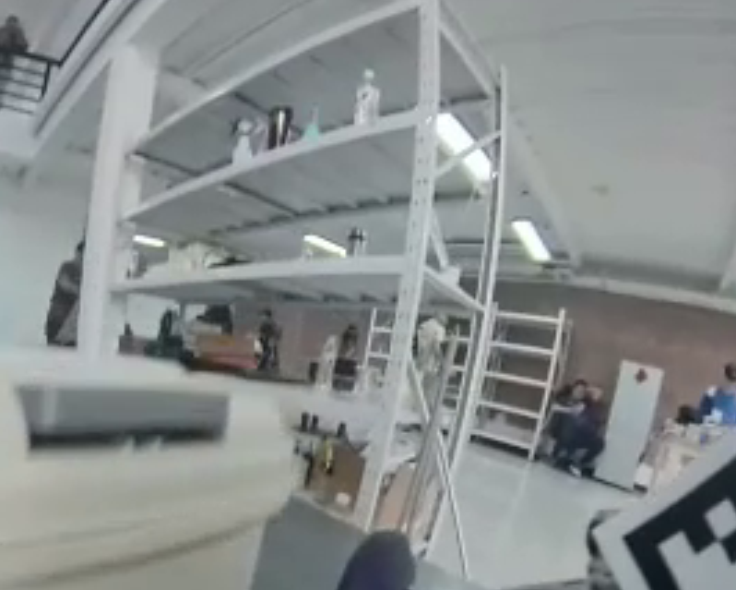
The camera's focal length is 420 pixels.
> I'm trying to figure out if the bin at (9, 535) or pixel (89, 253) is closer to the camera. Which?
bin at (9, 535)
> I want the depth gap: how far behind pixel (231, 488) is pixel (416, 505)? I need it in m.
0.93
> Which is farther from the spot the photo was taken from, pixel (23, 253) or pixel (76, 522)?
pixel (23, 253)
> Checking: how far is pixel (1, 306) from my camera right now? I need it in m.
4.09
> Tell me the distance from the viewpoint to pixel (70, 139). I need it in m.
3.59
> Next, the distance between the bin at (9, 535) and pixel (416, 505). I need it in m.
1.12
